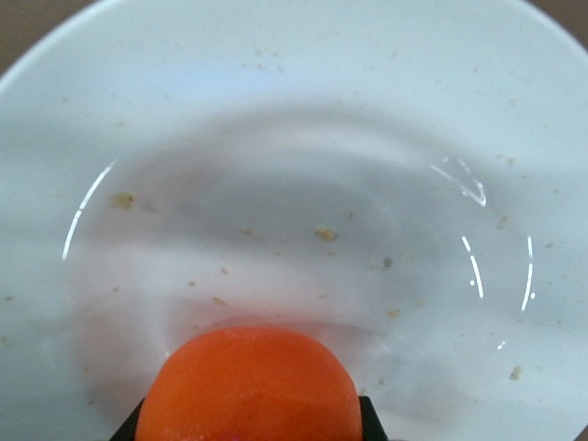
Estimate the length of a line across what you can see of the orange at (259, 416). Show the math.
Physical span ~ 6.5 cm
Edges: (139, 416), (360, 416)
Span in the image = 360 - 139 = 221 px
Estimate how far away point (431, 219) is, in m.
0.147
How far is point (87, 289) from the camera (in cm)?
14.6
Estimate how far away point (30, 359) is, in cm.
14.1
